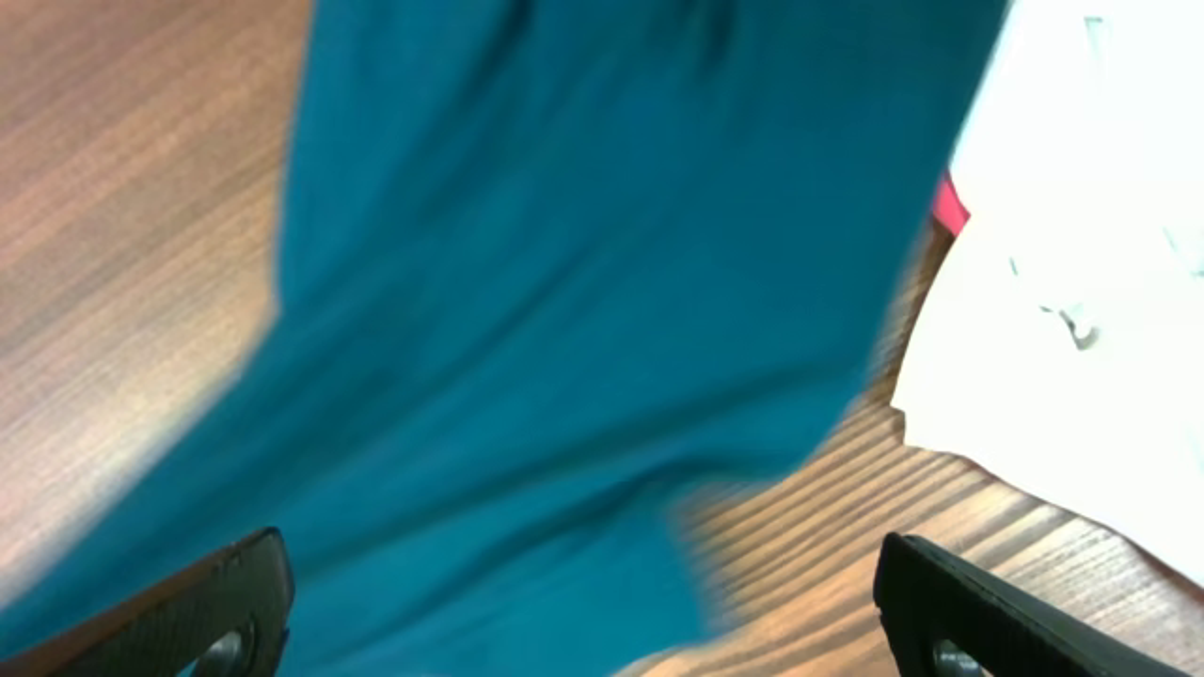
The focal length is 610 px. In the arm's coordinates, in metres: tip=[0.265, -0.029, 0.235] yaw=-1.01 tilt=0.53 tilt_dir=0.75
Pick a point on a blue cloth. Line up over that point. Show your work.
Blue cloth: at (612, 181)
Going straight down, the gripper lands at: (646, 441)
Offset right in the image: about -0.019 m
Offset up in the image: about 0.148 m
Image right, in the arm's axes = (cos(yaw), sin(yaw)) = (cos(-1.01), sin(-1.01)) = (0.532, -0.847)
Image up, in the arm's axes = (-sin(yaw), cos(yaw)) = (0.847, 0.532)
Move = offset right * image right + offset up * image up = -0.019 * (0.532, -0.847) + 0.148 * (0.847, 0.532) = (0.115, 0.095) m
Target = tip + move = (0.265, -0.029) + (0.115, 0.095) = (0.380, 0.066) m
Length of the move = sqrt(0.115^2 + 0.095^2) = 0.149 m
Lined up already (within 0.02 m)? 0.149 >= 0.02, so no
